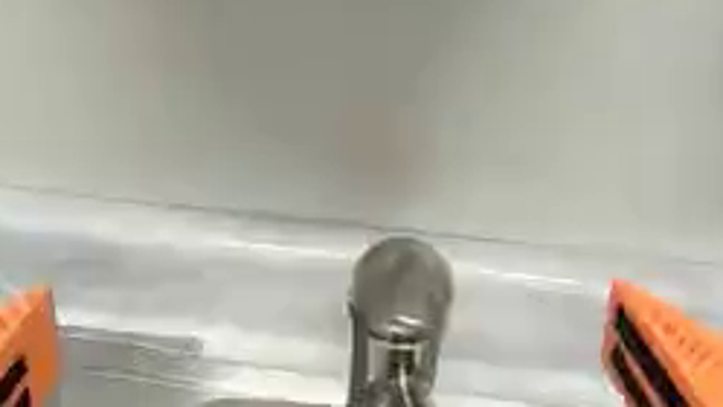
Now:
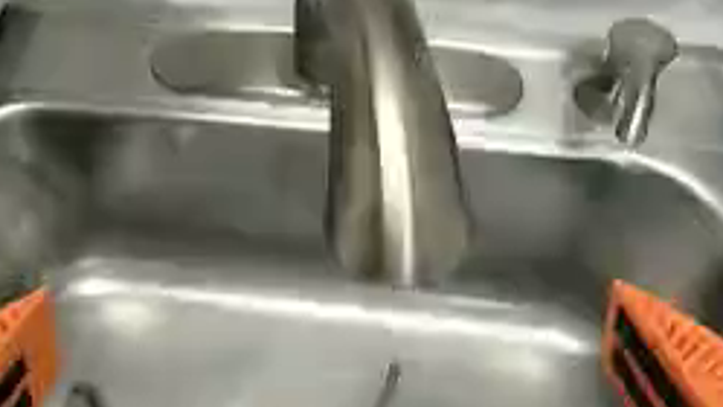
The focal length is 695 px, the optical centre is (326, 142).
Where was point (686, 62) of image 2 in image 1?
out of view
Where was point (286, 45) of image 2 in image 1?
out of view
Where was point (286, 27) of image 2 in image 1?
[334, 402]
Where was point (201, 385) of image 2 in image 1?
out of view
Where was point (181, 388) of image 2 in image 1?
out of view
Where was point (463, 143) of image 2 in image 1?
out of view
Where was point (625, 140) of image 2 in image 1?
out of view
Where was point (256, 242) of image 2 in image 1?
out of view
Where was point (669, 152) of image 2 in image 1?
out of view
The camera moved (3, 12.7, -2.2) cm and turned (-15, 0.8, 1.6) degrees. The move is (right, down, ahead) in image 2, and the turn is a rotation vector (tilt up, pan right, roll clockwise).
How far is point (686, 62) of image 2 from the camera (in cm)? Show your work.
Same point in image 1: out of view, so can't triangulate
Estimated depth ≈ 49.2 cm
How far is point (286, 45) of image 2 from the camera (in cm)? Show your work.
Same point in image 1: out of view, so can't triangulate
Estimated depth ≈ 49.4 cm
